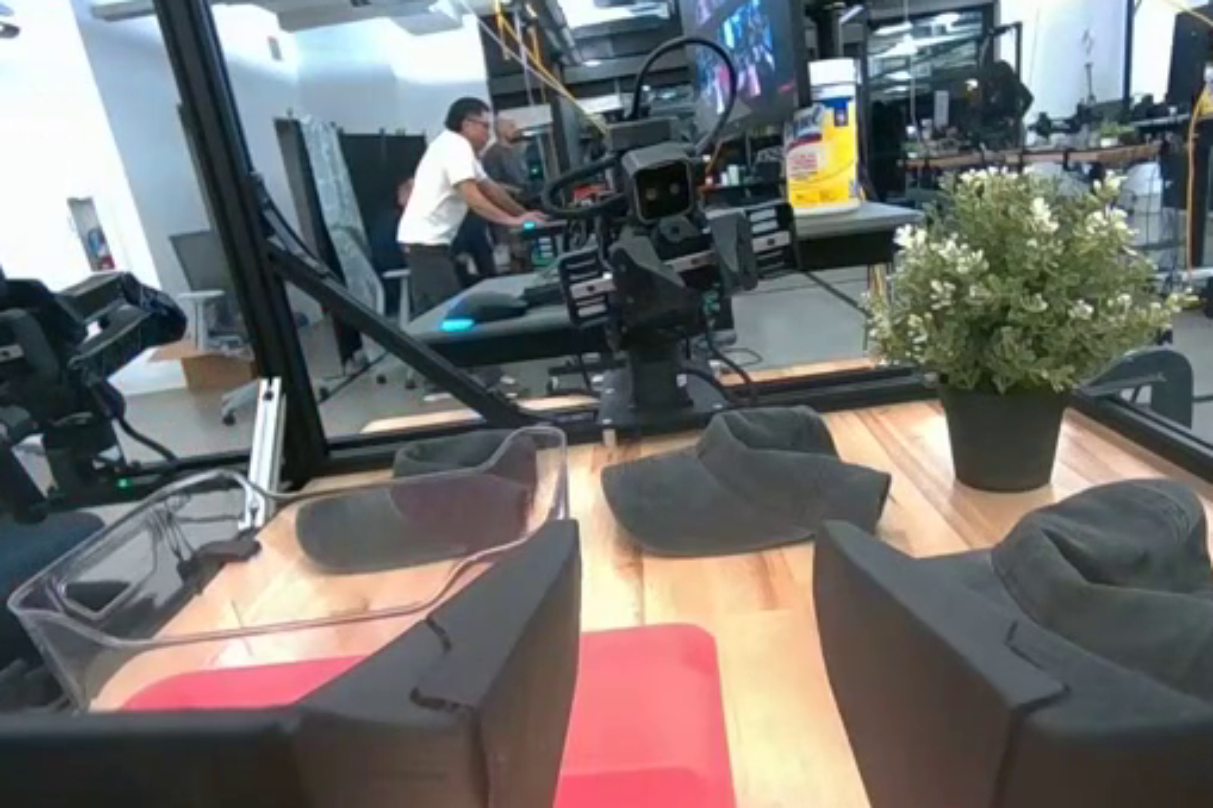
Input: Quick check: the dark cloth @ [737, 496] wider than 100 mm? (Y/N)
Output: Y.
